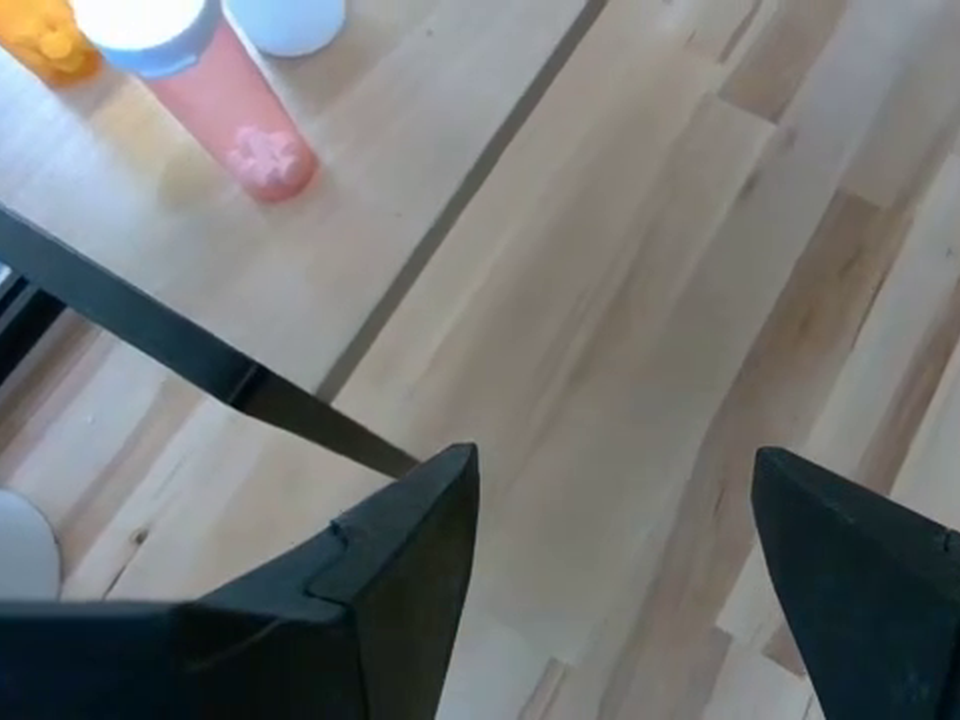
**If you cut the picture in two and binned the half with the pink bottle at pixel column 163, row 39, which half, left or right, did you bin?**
left

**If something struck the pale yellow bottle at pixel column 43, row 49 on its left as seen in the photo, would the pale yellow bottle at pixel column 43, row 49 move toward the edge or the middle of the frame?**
the middle

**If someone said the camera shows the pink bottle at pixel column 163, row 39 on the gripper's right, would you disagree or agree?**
disagree

